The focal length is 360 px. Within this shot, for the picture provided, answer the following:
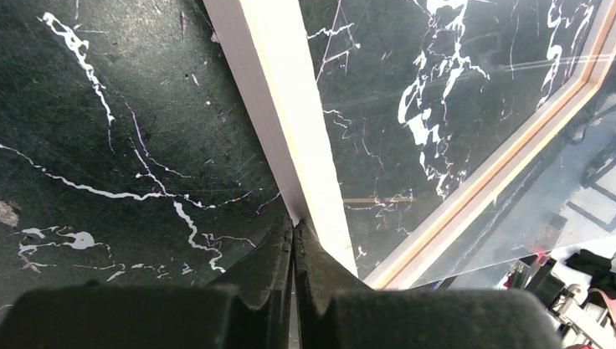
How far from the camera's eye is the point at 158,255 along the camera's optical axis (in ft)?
0.40

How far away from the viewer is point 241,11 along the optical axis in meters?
0.09

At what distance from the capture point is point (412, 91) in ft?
0.58

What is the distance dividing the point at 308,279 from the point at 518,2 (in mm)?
208

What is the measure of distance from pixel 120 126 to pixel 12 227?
0.04m

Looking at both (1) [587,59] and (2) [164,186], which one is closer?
(2) [164,186]

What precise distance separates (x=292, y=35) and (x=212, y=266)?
9.2cm

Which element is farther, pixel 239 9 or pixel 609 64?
pixel 609 64

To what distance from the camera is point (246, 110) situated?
4.63 inches

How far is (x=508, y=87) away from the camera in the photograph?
0.26 m

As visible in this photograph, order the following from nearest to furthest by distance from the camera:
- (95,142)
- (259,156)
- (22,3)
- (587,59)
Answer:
(22,3) < (95,142) < (259,156) < (587,59)

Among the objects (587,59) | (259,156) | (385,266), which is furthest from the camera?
(587,59)

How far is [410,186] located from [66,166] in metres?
0.19

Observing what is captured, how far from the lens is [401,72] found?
0.538 feet

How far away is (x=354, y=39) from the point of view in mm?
135

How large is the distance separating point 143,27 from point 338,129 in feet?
0.29

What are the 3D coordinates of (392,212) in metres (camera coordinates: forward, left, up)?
(0.230, -0.053, -0.024)

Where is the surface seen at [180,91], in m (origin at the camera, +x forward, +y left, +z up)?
(0.100, 0.036, 0.023)

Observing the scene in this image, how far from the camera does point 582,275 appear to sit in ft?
6.38

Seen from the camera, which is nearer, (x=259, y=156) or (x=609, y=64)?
(x=259, y=156)

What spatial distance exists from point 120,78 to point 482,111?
0.753 feet

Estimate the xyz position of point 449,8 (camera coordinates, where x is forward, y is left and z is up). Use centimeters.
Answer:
(16.5, -6.4, 7.5)

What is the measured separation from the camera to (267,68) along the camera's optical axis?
0.340 ft
